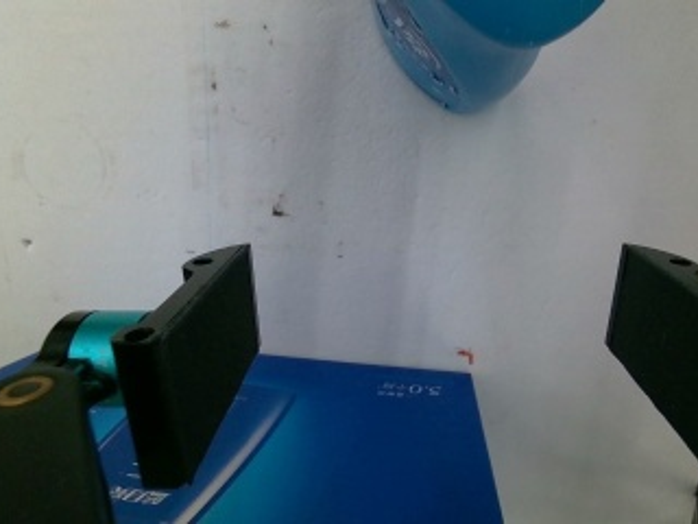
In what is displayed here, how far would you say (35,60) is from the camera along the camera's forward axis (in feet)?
0.911

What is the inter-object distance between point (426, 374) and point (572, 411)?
0.091 m

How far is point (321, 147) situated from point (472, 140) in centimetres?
8.2

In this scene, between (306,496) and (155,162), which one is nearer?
(306,496)

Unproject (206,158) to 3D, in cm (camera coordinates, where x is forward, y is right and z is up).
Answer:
(27.3, -7.9, 5.8)

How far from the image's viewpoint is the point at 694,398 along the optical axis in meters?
0.076

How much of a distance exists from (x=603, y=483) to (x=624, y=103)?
0.222m

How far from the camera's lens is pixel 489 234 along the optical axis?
0.257 meters

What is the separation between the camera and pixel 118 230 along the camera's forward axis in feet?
0.950

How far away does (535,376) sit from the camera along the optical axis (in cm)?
26.8

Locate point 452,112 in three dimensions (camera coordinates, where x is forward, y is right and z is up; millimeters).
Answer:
(248, 55, 79)

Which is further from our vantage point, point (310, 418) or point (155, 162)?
point (155, 162)

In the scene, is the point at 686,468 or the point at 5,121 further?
the point at 5,121

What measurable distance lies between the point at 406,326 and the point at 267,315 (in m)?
0.083

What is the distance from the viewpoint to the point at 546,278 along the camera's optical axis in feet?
0.842

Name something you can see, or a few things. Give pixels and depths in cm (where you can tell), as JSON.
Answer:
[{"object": "bottle", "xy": [476, 51]}, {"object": "sheet", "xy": [389, 239], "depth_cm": 26.6}, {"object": "blue box", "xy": [367, 453], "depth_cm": 19.6}]

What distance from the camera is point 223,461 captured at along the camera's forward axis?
190 mm

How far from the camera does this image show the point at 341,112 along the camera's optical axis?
257 mm
